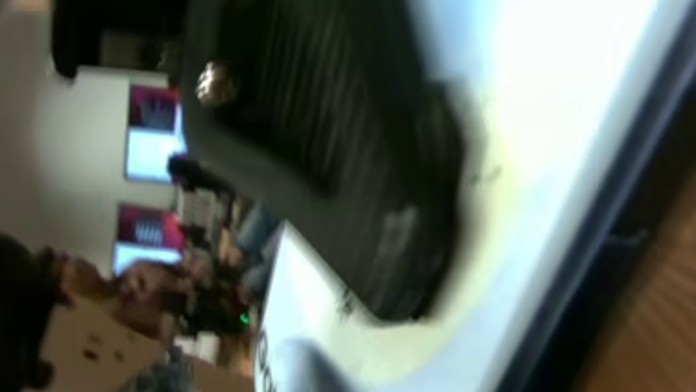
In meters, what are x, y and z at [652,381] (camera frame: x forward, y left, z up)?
(0.348, -0.177, -0.107)

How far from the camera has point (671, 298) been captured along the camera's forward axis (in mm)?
342

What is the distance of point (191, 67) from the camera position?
10.0 centimetres

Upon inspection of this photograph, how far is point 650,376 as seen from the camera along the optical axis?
1.148ft

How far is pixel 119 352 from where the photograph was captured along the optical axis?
30.5 centimetres

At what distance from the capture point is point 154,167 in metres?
3.21

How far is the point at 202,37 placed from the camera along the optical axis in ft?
0.31

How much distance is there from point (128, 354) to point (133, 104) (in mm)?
3160

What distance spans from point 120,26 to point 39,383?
21.8 cm

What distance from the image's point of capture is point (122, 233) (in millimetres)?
3489

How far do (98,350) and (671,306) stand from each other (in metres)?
0.31

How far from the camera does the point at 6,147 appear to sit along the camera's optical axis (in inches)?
140.24

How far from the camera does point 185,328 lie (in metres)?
1.92

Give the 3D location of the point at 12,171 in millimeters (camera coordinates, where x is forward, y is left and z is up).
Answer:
(3549, 1985, 150)

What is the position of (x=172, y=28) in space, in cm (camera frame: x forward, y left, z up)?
(10.8, 3.2, 3.0)
